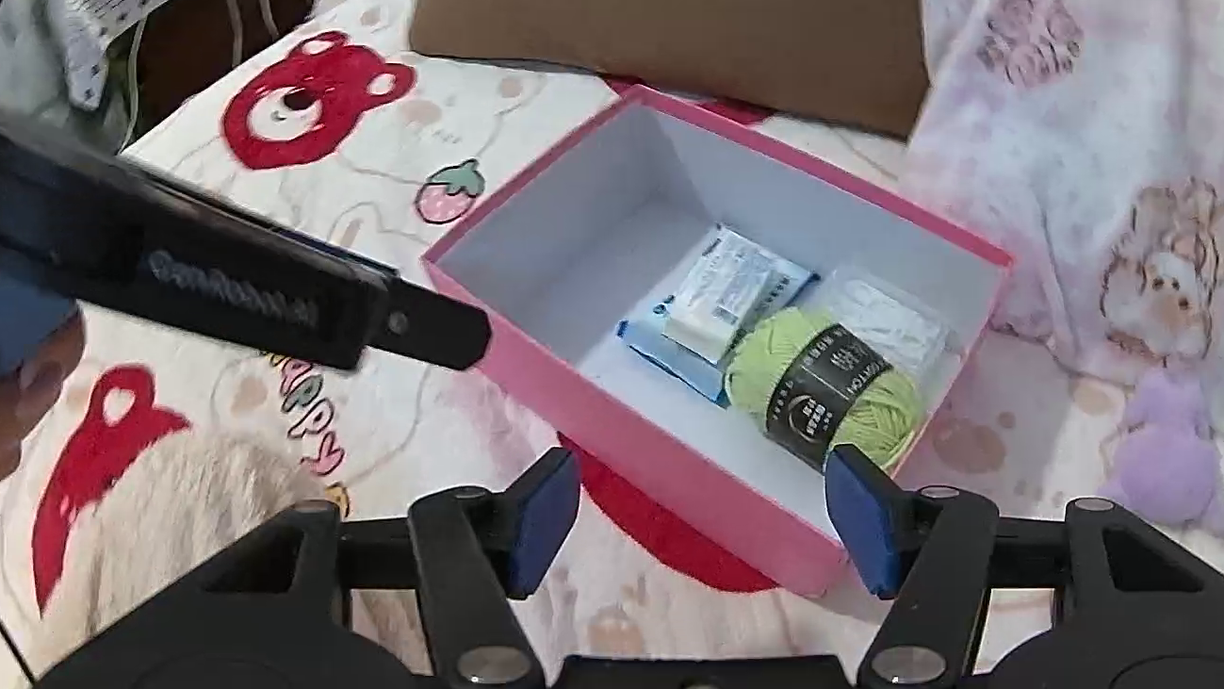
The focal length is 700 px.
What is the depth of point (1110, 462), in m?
0.386
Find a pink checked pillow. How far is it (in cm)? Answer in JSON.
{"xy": [1202, 104], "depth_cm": 34.1}
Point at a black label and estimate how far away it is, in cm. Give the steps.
Position in the image: (825, 391)
Endpoints: (783, 447), (860, 340)
Apparent size = sqrt((860 - 783)^2 + (447 - 340)^2) = 132 px
Physical size ≈ 7.1 cm
Distance from the camera = focal length * physical size / apparent size = 700 * 7.1 / 132 = 37.7 cm
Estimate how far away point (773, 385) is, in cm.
37.2
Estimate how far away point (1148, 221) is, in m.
0.368
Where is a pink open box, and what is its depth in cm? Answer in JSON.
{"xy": [628, 424], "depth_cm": 33.7}
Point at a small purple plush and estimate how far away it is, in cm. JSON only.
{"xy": [1165, 452], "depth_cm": 35.1}
